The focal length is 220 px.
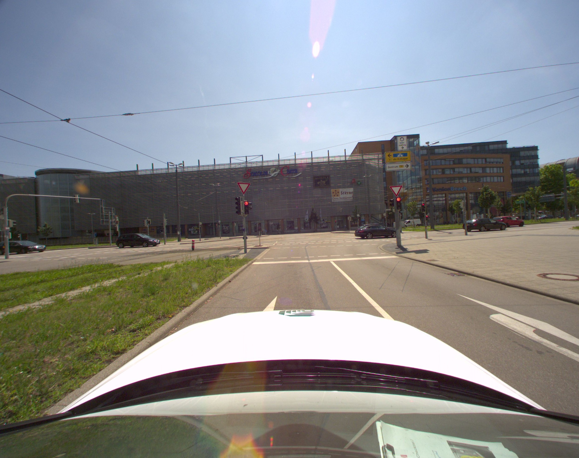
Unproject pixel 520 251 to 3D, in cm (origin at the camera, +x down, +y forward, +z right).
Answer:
(93, 859, 900)

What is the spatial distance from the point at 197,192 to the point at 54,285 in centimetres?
7451

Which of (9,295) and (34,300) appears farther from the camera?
(9,295)

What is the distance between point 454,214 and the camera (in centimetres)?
6322

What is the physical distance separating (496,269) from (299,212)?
63055 millimetres

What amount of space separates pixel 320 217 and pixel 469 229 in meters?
38.6

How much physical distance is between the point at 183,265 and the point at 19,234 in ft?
309

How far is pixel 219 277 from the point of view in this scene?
6.37 meters

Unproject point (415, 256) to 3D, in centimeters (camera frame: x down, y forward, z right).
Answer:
(128, 971, 547)

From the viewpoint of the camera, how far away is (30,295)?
5.34 m

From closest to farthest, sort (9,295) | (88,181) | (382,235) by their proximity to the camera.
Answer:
1. (9,295)
2. (382,235)
3. (88,181)

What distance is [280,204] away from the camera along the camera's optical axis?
6942 centimetres

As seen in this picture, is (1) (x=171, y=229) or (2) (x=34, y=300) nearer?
(2) (x=34, y=300)

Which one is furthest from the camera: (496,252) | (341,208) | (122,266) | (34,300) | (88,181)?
(88,181)

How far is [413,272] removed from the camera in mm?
6831

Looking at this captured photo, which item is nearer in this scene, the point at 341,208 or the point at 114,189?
the point at 341,208

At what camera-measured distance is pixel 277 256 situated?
1158 cm

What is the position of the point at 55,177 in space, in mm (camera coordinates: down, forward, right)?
(-16454, 72686, -79781)

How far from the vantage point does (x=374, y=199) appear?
68686 millimetres

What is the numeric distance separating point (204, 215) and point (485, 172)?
96095 mm

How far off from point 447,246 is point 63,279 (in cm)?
1697

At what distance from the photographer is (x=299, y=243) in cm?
1942

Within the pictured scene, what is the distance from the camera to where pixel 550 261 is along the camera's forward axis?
663 cm
